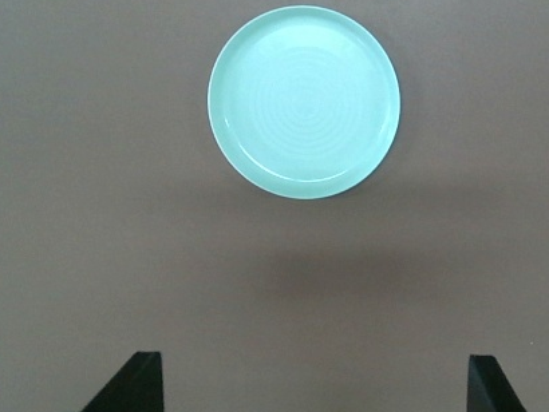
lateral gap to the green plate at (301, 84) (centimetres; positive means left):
+3.7
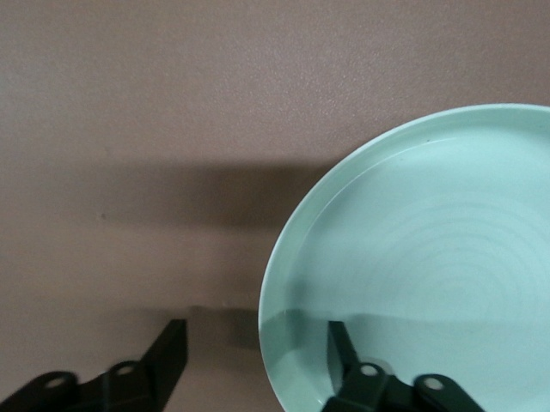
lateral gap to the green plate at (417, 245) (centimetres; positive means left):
-7.2
